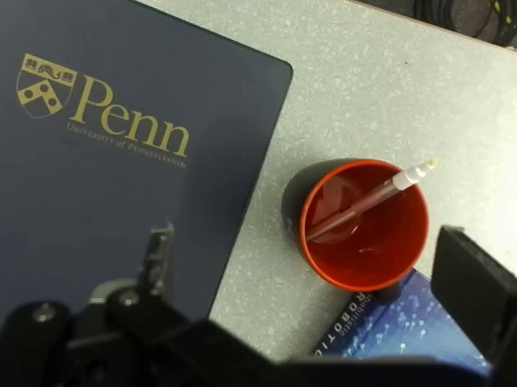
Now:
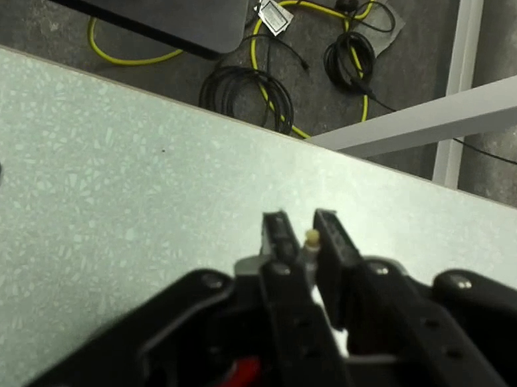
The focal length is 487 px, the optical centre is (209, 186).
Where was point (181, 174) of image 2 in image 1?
[417, 81]
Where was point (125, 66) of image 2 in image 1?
out of view
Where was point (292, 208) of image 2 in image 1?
[511, 115]
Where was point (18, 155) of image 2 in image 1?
[303, 63]
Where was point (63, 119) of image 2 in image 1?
[335, 37]
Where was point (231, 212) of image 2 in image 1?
[455, 114]
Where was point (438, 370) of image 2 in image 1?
on the gripper
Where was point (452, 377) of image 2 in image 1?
on the gripper
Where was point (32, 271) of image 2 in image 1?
[306, 143]
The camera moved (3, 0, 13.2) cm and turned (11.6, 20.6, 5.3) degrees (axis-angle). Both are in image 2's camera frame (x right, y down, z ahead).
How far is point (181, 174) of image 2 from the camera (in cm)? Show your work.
Match in image 1: (417, 81)
Lens distortion: small
Corrected for the turn = (417, 81) rotated by (-11.6, -20.6, -5.3) degrees = (223, 177)
Disparity in x = 223 - 181 = 42 px
Pixels from centre = 223 - 209 = 14 px
Depth = (focal length * move right - pixels from centre * move ahead) / disparity = (487 * 3 - 14 * 13.2) / 42 = (1461 - 184.8) / 42 = 1276.2 / 42 = 30.4 cm
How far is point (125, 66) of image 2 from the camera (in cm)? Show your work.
Match in image 1: out of view, so can't triangulate
Depth ≈ 111.6 cm
